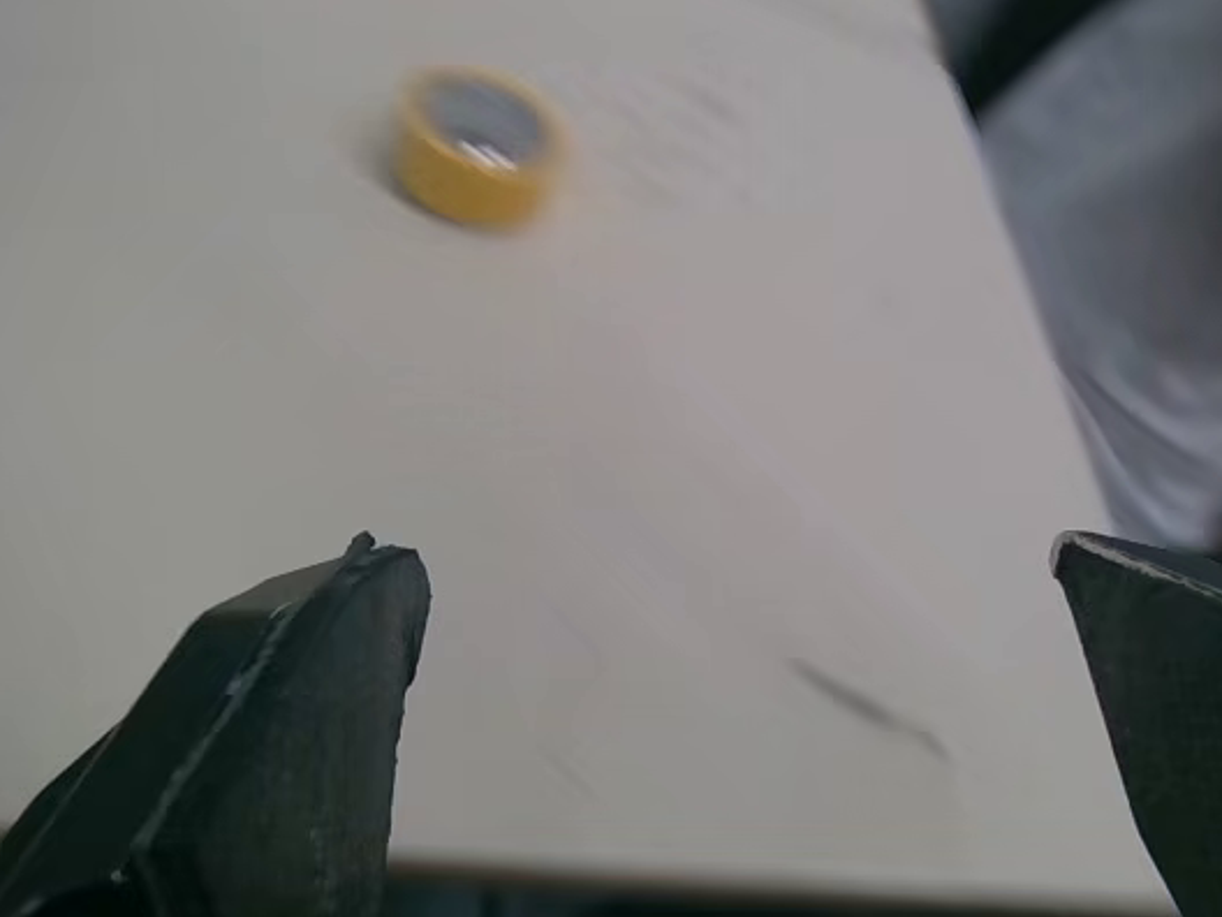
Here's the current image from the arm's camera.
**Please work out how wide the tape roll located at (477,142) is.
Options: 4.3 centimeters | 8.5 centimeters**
4.3 centimeters

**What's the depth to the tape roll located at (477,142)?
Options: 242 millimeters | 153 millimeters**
242 millimeters

